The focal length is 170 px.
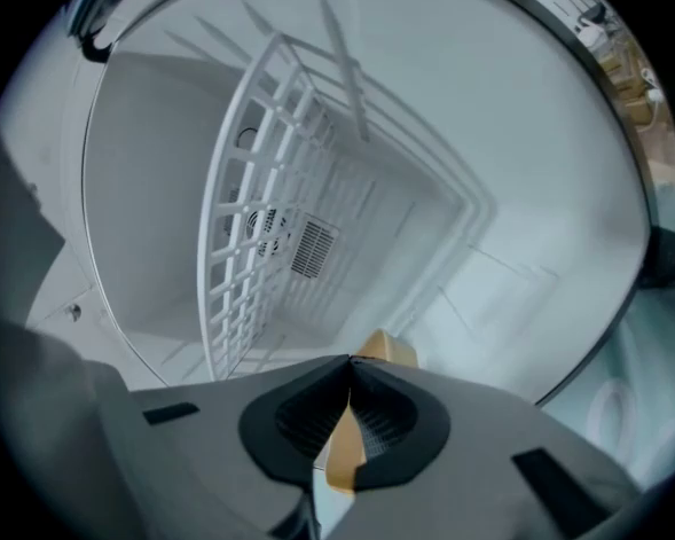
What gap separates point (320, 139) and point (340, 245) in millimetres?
143

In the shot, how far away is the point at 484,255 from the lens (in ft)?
0.47

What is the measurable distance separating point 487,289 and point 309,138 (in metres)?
0.21

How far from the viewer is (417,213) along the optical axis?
21.3cm

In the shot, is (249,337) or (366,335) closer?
(249,337)

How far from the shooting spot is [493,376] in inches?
3.20

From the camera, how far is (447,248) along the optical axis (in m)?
0.21

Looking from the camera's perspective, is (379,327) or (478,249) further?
(379,327)

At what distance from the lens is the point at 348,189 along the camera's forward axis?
0.22 metres

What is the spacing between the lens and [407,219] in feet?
0.72

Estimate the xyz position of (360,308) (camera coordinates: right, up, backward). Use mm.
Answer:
(38, -66, -287)

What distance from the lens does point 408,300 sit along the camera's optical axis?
24.6cm

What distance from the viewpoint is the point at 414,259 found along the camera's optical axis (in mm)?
235

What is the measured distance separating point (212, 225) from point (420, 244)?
0.23 m

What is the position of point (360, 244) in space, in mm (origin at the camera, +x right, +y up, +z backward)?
(33, 37, -248)

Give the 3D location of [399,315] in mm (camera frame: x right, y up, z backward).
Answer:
(96, -72, -255)

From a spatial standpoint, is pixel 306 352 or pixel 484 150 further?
pixel 306 352

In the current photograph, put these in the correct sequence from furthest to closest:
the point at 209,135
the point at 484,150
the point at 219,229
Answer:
the point at 219,229, the point at 209,135, the point at 484,150

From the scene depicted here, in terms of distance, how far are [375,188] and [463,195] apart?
110 mm

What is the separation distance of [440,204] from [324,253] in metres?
0.18

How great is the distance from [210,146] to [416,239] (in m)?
0.34

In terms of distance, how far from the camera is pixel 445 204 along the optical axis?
19.8 centimetres

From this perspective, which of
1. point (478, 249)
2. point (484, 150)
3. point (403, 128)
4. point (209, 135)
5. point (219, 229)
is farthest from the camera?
point (219, 229)
